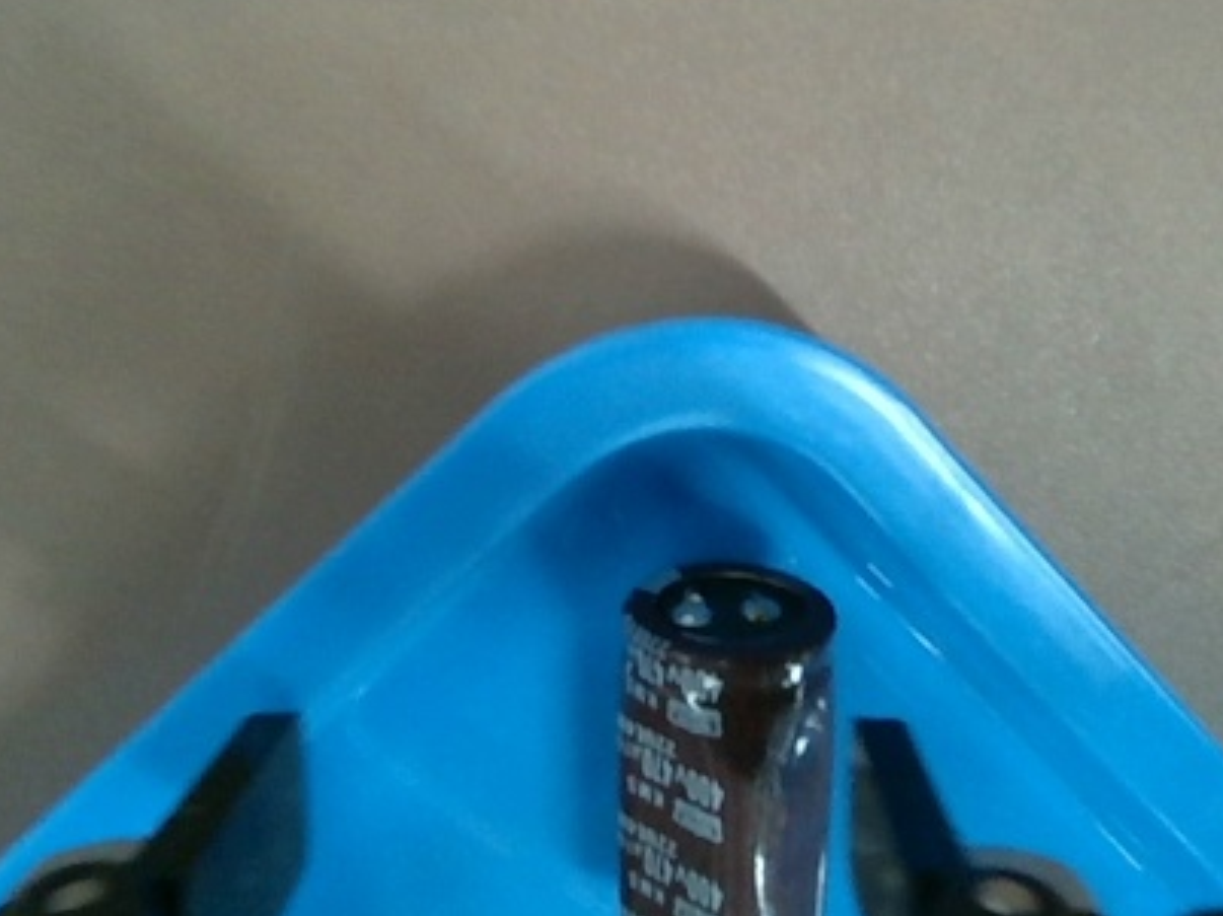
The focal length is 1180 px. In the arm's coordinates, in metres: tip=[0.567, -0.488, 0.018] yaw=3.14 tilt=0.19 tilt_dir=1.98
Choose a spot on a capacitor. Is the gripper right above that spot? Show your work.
Capacitor: at (728, 817)
Where the gripper would land: (572, 731)
Gap right in the image ≈ 0.019 m
Gap up in the image ≈ 0.010 m (measured in the arm's xy plane; from this camera angle, the point appears below the landing spot)
Image right, in the arm's axes = (cos(yaw), sin(yaw)) = (cos(3.14), sin(3.14)) = (-1.000, 0.002)
Image up, in the arm's axes = (-sin(yaw), cos(yaw)) = (-0.002, -1.000)
Move = gap right × image right + gap up × image up = 0.019 × (-1.000, 0.002) + 0.010 × (-0.002, -1.000) = (-0.019, -0.010) m
Target = tip + move = (0.567, -0.488) + (-0.019, -0.010) = (0.548, -0.498) m
Distance to move = √((-0.019)² + (-0.010)²) = 0.021 m
Lined up (within 0.02 m)? 0.021 ≥ 0.02, so no
